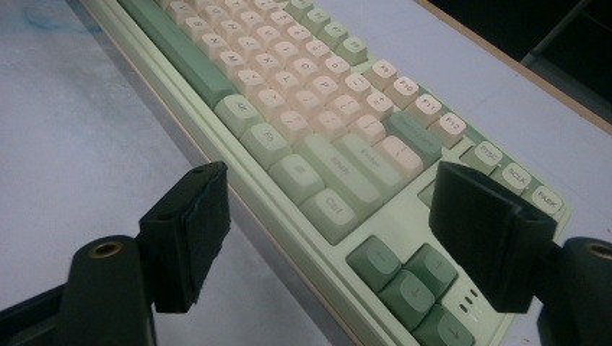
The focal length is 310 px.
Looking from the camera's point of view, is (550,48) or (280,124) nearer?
(280,124)

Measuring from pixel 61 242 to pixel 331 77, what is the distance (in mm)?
163

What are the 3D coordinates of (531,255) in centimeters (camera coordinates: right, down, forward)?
(5.0, 1.8, 6.9)

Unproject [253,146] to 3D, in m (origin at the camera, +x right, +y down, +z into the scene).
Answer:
(-0.025, -0.013, 0.154)

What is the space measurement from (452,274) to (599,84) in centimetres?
161.5

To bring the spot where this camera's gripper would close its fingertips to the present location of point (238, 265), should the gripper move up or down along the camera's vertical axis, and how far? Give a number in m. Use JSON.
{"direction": "down", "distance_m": 0.035}

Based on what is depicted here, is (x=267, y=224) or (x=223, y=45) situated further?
(x=223, y=45)

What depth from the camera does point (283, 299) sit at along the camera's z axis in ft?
0.451

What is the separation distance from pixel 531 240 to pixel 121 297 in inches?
3.22

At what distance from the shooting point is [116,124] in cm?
16.8

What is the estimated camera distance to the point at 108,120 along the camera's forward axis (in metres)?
0.169

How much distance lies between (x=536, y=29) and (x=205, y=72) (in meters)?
1.647

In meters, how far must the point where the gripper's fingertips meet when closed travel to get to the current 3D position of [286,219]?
0.036

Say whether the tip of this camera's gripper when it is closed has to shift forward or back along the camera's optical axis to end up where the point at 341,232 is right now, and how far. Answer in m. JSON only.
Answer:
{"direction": "forward", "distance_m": 0.024}

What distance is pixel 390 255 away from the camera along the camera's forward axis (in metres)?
0.133

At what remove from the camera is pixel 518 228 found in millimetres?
68

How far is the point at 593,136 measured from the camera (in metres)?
0.324

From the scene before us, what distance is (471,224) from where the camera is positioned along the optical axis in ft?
0.269

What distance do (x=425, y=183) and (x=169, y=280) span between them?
5.51 inches

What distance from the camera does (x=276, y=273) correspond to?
5.66 inches

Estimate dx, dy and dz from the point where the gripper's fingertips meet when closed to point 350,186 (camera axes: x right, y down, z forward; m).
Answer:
(0.012, 0.000, 0.036)

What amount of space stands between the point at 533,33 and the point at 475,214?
66.04 inches

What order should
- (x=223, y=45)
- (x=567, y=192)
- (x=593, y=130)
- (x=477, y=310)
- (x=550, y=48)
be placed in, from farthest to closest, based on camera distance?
1. (x=550, y=48)
2. (x=593, y=130)
3. (x=567, y=192)
4. (x=223, y=45)
5. (x=477, y=310)

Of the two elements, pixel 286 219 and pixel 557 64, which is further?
pixel 557 64

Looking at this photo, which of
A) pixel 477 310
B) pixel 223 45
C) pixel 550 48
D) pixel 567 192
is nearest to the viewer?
pixel 477 310

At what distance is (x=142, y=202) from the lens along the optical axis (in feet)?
0.479

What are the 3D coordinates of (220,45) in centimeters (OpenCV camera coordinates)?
(-5.1, -7.6, 18.7)
